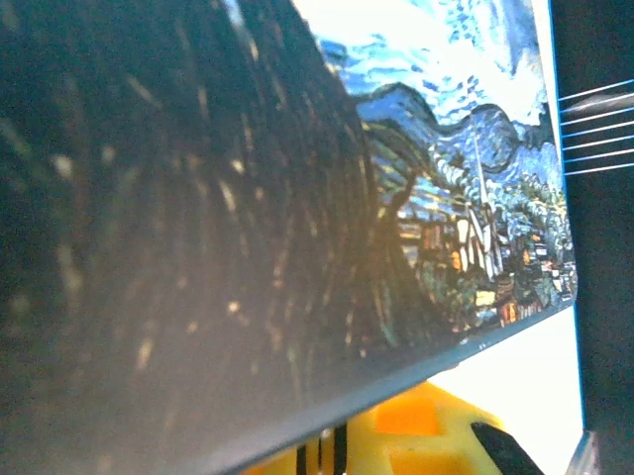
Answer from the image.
Prompt: Is the spot at pixel x=601, y=193 nearer the camera than the spot at pixel x=513, y=389, or is it the reverse?
Response: spot at pixel x=513, y=389

Prompt: Is the spot at pixel x=479, y=399 nearer the camera than the spot at pixel x=567, y=131, or is it the reverse?
Response: spot at pixel x=479, y=399

Prompt: Is the spot at pixel x=513, y=356 nearer the camera than the spot at pixel x=429, y=393, or is it the reverse?
Response: spot at pixel x=429, y=393

Prompt: Under 0.5 m from the camera, the spot at pixel x=536, y=457?
Response: yes

Prompt: Kindly provide the distance between the spot at pixel x=513, y=389 and the spot at pixel x=429, y=393. [m] Round it. Number only.
Response: 0.30

